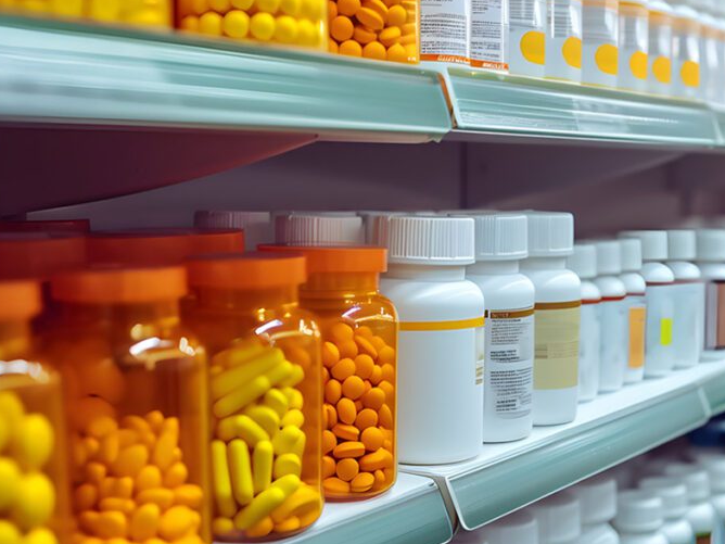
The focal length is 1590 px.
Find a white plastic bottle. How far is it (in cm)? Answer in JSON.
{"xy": [435, 338], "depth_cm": 77.6}
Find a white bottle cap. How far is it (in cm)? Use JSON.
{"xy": [430, 240], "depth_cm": 77.7}
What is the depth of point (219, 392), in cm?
66.2
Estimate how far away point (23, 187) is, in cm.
79.3
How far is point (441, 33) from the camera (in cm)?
77.4
